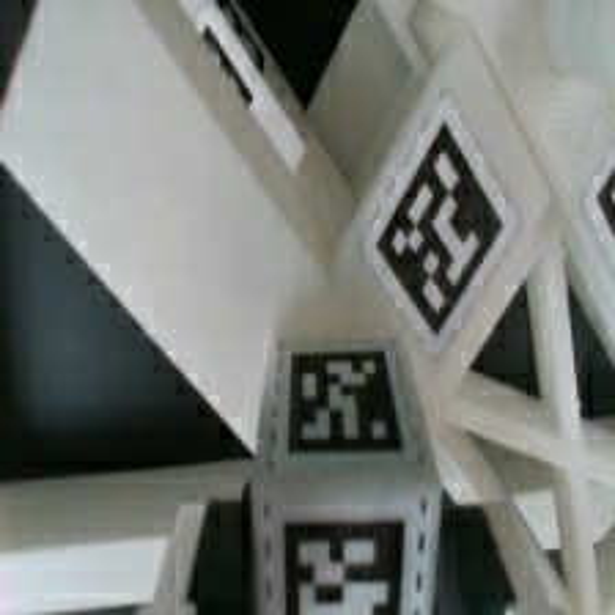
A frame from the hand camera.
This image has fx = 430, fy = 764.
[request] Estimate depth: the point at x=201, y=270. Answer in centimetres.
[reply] approximately 9.4 centimetres
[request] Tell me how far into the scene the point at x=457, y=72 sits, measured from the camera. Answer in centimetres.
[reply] approximately 8.9 centimetres
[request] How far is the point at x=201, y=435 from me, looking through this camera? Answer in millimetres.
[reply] approximately 217 millimetres
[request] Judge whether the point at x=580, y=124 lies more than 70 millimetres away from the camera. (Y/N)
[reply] Y
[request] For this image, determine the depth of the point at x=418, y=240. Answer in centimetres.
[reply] approximately 9.7 centimetres
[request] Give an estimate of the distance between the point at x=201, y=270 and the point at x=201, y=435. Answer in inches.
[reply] approximately 5.2 inches
